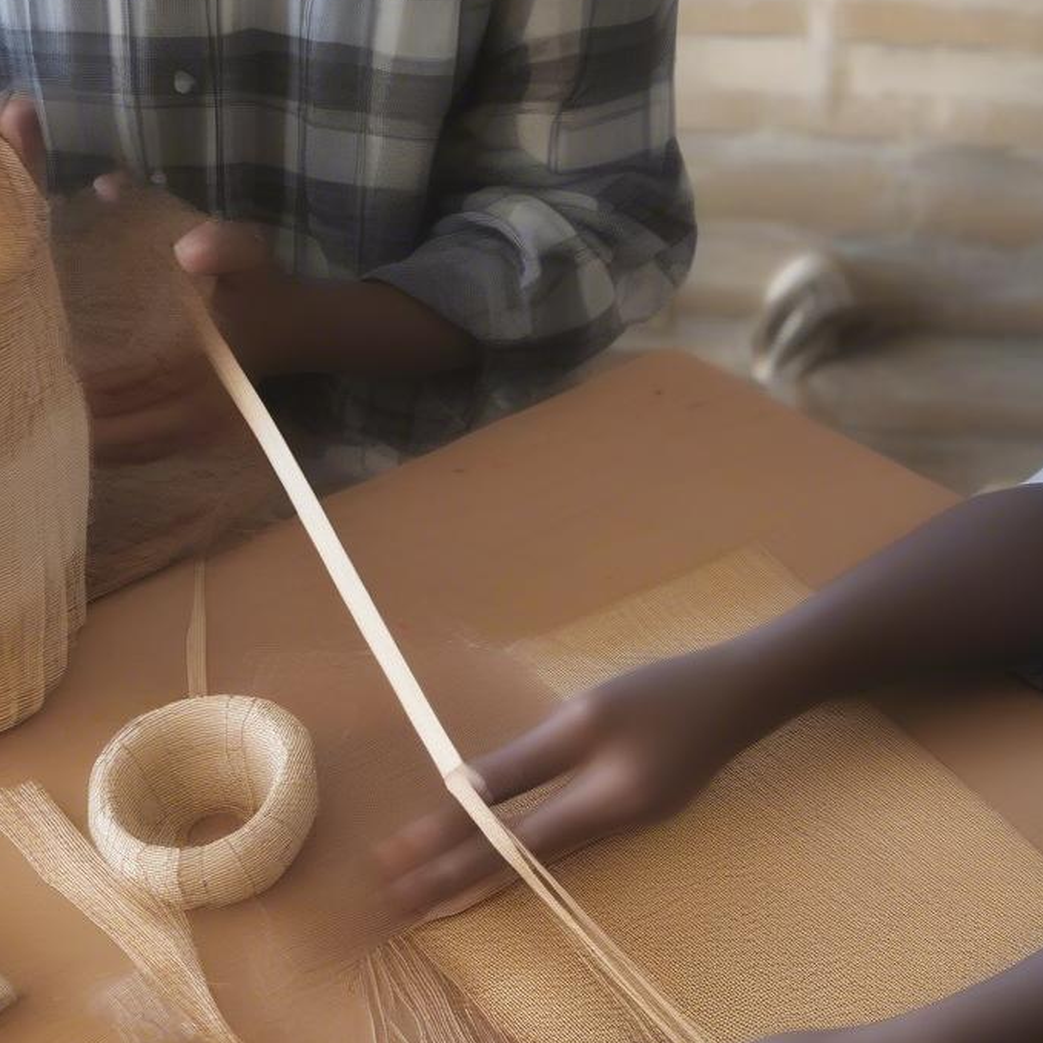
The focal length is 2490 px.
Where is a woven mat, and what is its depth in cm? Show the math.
Pixel: (764, 867)
Edge pixels: (415, 937), (1033, 848)
Apparent size = sqrt((1033 - 415)**2 + (937 - 848)**2) = 624 px
True size ~ 25.3 cm
Distance from the camera = focal length * true size / apparent size = 2490 * 25.3 / 624 = 101.0 cm
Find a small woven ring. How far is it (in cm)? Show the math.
Pixel: (200, 788)
Edge pixels: (97, 848), (311, 748)
Apparent size = sqrt((311 - 97)**2 + (848 - 748)**2) = 236 px
True size ~ 9.8 cm
Distance from the camera = focal length * true size / apparent size = 2490 * 9.8 / 236 = 103.4 cm
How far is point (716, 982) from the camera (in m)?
0.971
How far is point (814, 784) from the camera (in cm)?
106.1
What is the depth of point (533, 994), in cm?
97.3
